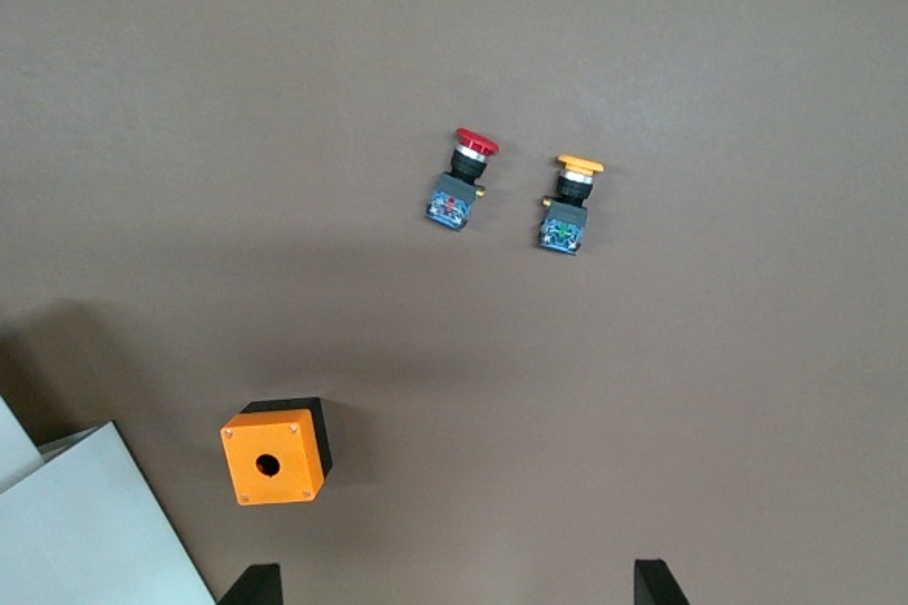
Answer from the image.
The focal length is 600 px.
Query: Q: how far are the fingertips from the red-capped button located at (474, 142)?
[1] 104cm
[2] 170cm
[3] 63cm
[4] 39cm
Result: 4
